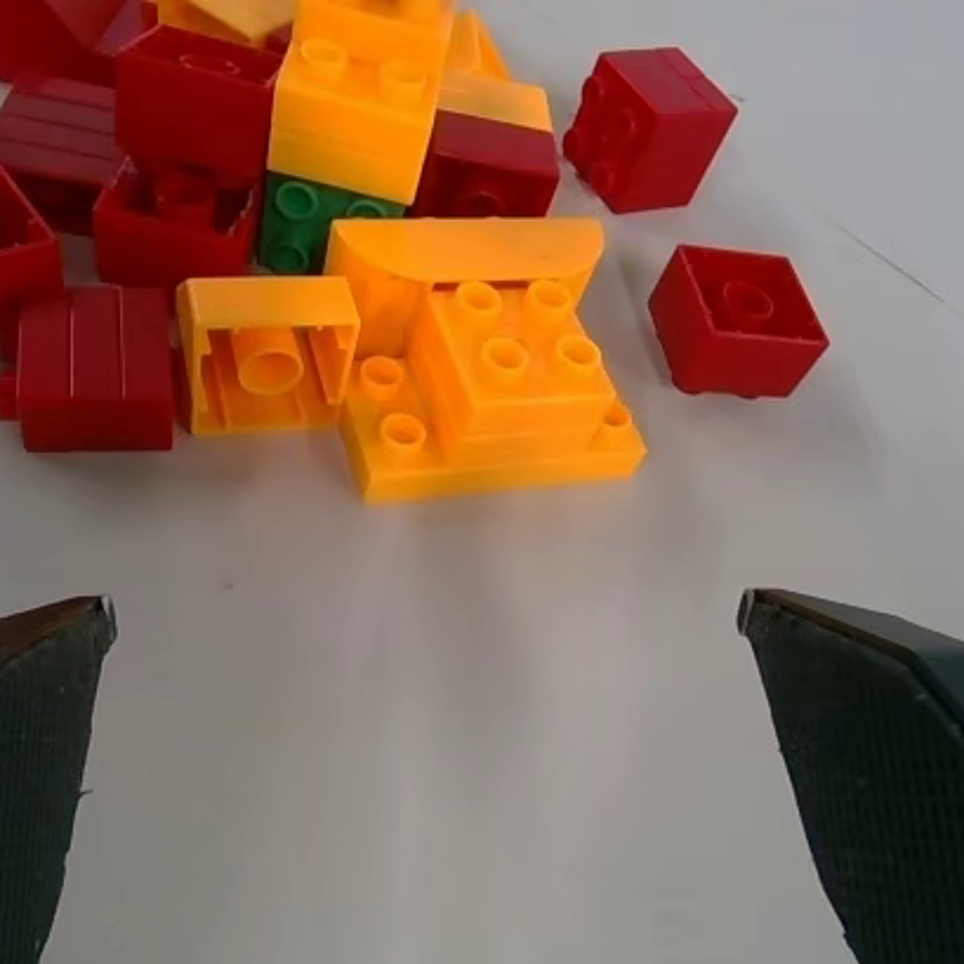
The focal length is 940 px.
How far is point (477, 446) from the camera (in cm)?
18.1
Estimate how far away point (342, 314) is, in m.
0.18
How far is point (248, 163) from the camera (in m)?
0.19
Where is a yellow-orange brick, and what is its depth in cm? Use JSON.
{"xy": [361, 100], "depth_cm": 18.0}
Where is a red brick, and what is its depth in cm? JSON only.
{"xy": [185, 229], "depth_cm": 18.6}
